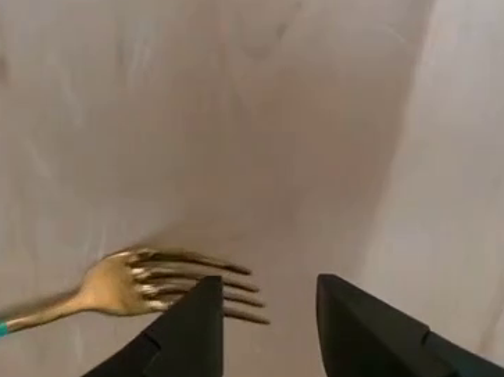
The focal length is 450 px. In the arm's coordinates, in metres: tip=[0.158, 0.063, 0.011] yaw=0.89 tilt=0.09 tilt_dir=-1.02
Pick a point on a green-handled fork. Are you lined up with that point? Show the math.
Green-handled fork: pixel (133, 284)
Spot straight below the gripper: (266, 252)
Error right in the image: about -0.039 m
Error up in the image: about -0.009 m
Image right, in the arm's axes = (cos(yaw), sin(yaw)) = (cos(0.89), sin(0.89)) = (0.629, 0.777)
Image up, in the arm's axes = (-sin(yaw), cos(yaw)) = (-0.777, 0.629)
Move = error right * image right + error up * image up = -0.039 * (0.629, 0.777) + (-0.009) * (-0.777, 0.629) = (-0.018, -0.036) m
New position = tip + move = (0.158, 0.063) + (-0.018, -0.036) = (0.140, 0.027) m
Length of the move = sqrt((-0.018)^2 + (-0.036)^2) = 0.040 m
Lined up (within 0.02 m)? 0.040 >= 0.02, so no
